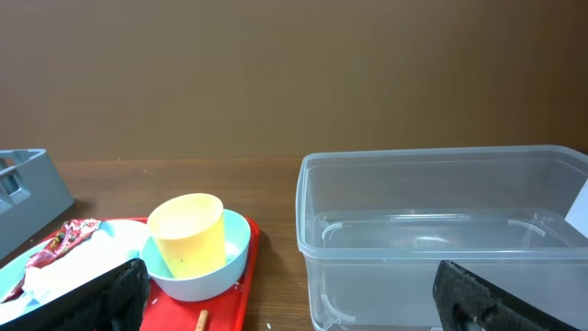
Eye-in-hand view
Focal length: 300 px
Prompt: Someone directly in front of the camera, looking back at it, wants to face the tub at (441, 231). Should they turn right or left?
Response: left

Prompt: Where would you grab the cup at (188, 233), its left or right side, to pull it in toward the middle of the image?
Response: right

